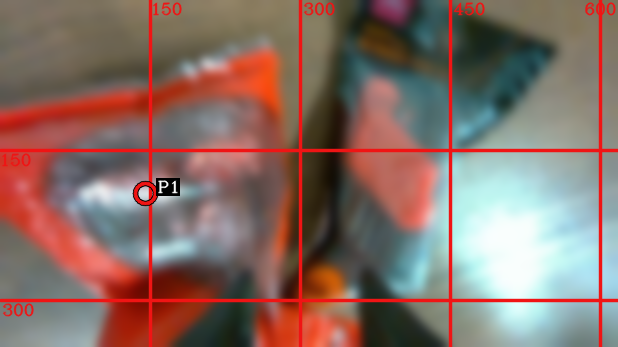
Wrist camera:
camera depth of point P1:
10.4 cm
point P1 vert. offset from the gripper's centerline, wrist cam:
2.1 cm up
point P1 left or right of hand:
Left
